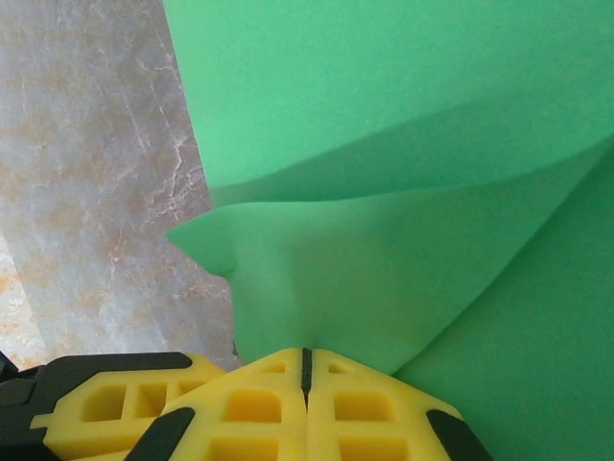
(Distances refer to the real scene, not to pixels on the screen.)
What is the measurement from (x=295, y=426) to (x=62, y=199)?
0.23 m

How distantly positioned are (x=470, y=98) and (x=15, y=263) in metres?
0.61

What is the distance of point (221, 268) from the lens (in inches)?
4.27

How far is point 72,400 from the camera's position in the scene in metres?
0.10

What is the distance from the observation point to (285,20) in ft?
0.23

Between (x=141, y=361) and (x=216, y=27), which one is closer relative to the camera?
(x=216, y=27)

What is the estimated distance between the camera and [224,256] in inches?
4.16

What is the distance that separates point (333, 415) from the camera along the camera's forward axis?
6.3cm

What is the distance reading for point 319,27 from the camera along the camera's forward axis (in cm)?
6.5

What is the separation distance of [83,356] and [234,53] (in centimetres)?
9.4

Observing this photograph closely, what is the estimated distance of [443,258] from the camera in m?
0.06

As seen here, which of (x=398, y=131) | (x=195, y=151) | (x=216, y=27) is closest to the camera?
(x=398, y=131)

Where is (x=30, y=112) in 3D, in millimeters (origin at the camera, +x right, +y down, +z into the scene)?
(-166, -68, 220)

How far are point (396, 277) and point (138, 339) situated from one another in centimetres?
17.4

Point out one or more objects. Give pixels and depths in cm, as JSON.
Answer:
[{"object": "paper", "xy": [365, 279], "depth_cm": 7.5}]

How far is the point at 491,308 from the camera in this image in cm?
5.8

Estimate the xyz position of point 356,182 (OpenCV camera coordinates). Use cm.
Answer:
(0.8, -0.8, 7.0)

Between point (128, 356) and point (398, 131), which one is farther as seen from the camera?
point (128, 356)
